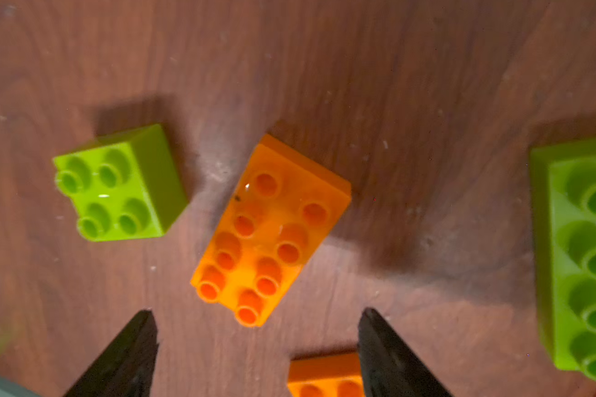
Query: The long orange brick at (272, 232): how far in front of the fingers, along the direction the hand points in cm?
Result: 1.6 cm
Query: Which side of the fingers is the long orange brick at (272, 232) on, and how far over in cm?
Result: 0.3 cm right
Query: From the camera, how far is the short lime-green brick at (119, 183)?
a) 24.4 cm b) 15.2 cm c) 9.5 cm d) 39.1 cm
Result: c) 9.5 cm
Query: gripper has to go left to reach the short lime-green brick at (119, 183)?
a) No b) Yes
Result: b) Yes
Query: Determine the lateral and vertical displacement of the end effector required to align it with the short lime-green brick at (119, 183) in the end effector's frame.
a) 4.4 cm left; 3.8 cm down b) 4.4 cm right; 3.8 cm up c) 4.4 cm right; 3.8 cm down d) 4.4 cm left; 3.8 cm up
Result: d) 4.4 cm left; 3.8 cm up
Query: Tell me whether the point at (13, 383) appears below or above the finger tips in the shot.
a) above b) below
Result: b) below
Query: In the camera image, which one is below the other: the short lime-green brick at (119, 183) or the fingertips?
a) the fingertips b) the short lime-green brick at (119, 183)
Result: a) the fingertips
